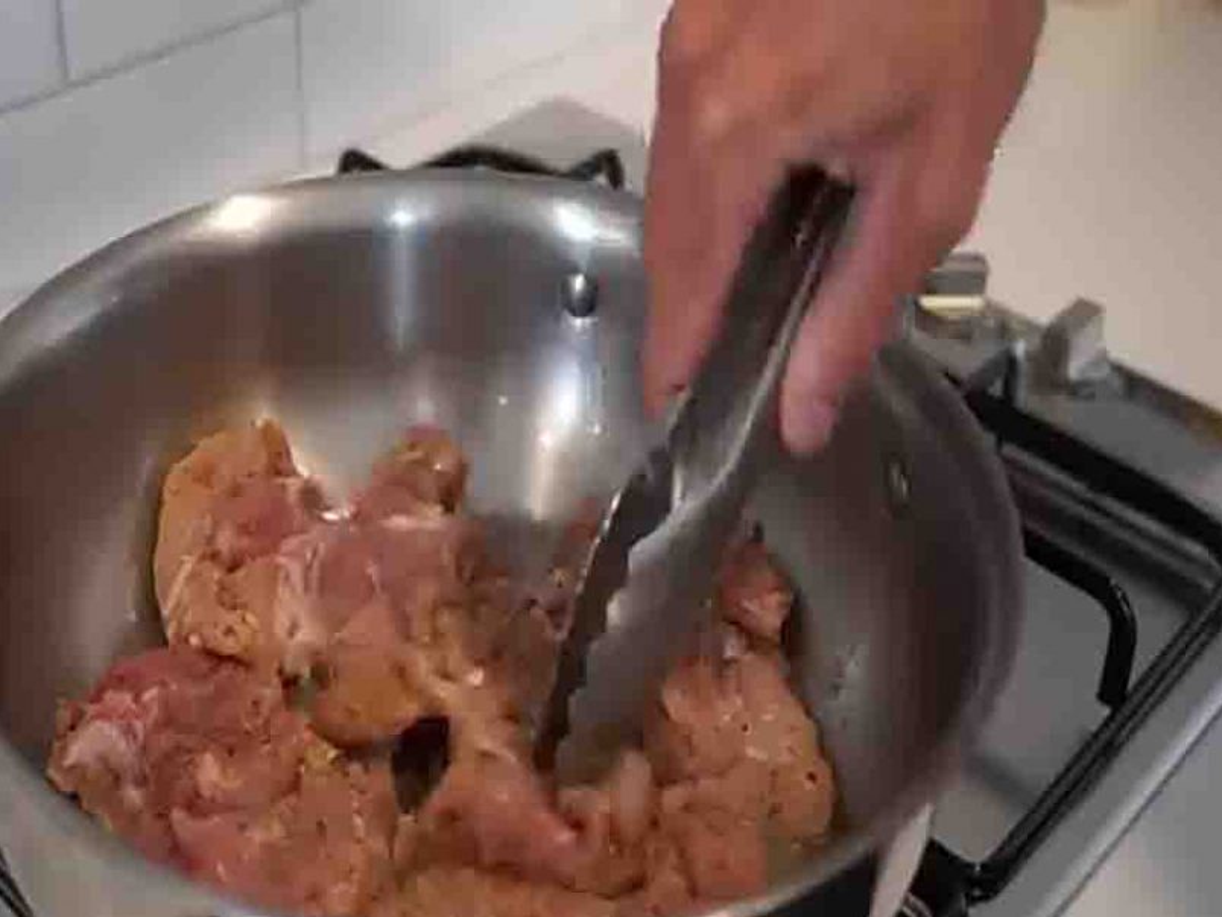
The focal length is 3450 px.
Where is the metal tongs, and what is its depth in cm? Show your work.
Position in the image: (686, 493)
Opposite edges: (564, 782), (826, 175)
Size in pixels = √((826 - 564)² + (782 - 175)²) = 661 px
Physical size ≈ 15.3 cm
Distance = focal length × physical size / size in pixels = 3450 × 15.3 / 661 = 79.9 cm
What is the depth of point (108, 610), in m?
0.92
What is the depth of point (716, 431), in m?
0.79
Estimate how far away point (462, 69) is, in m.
1.15
